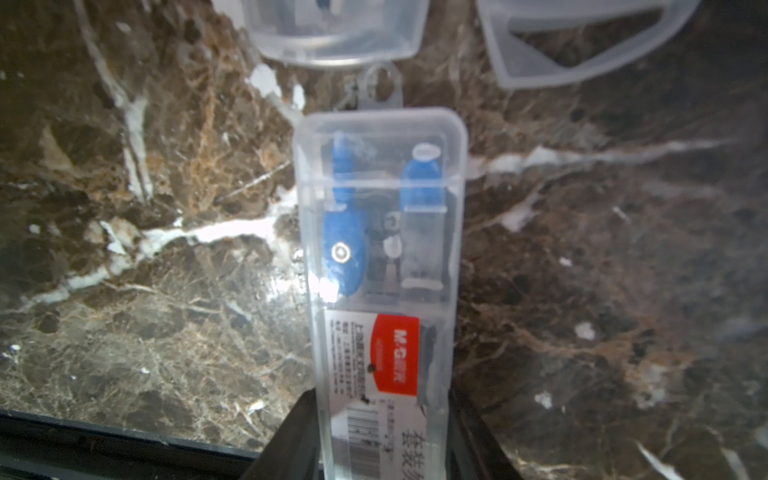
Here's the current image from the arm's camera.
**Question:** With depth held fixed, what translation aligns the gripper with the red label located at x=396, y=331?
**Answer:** right: 4 mm and up: 37 mm

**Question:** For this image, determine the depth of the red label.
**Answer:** 71 mm

